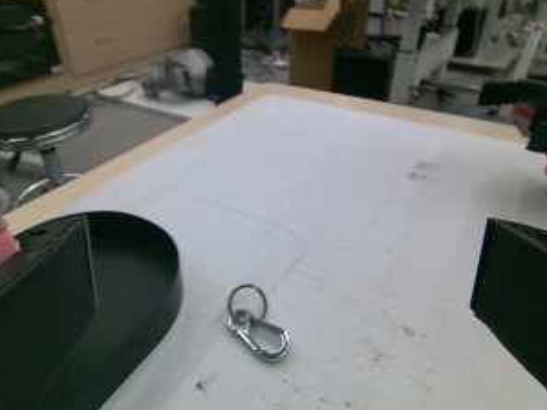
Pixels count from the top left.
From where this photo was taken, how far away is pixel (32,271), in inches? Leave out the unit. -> 2.5
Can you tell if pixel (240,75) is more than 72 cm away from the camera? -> Yes
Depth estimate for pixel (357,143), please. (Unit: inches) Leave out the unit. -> 20.8
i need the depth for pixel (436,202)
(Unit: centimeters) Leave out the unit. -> 41.7
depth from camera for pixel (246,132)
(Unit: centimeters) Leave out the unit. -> 55.1
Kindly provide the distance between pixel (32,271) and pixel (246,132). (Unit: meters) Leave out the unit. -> 0.500
